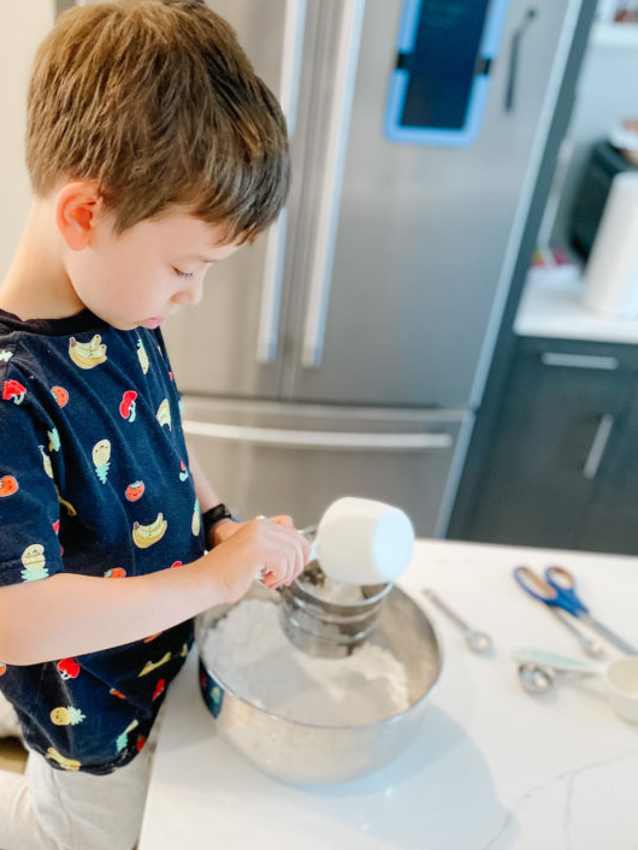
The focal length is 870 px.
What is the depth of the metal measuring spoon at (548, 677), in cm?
94.7
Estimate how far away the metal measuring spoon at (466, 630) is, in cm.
98.6
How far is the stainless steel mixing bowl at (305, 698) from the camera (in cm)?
77.4
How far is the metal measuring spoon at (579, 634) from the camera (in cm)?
99.7
